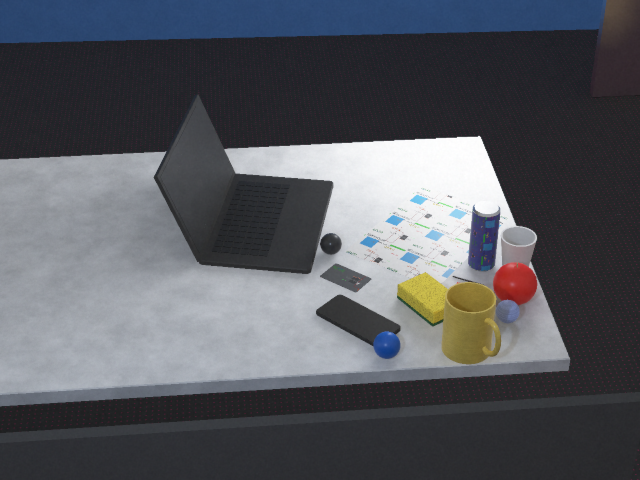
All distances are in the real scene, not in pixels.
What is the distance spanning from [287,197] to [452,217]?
0.347 m

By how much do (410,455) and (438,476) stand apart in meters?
0.065

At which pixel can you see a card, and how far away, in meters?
[345, 277], 2.242 meters

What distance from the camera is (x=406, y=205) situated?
2.448 metres

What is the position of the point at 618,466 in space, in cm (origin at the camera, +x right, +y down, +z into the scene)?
(45.2, 34.3, 176.9)

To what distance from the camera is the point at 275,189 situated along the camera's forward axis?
2.477 meters

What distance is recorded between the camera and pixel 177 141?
2289 millimetres

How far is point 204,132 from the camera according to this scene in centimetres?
242.2

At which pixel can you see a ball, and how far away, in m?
(330, 243), 2.276 m

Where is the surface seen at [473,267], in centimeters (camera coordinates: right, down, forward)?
(29.6, 5.3, 225.5)

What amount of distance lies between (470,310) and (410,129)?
2.191 m

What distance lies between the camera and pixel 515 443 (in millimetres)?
1721

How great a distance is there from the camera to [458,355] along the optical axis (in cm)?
202.9

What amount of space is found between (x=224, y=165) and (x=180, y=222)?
295 millimetres

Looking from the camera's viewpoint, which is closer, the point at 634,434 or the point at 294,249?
the point at 634,434

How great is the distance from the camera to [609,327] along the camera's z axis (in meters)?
3.280

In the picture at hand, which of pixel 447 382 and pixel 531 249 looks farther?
pixel 447 382

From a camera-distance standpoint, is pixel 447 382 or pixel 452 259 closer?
pixel 452 259

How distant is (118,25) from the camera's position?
4.776 m
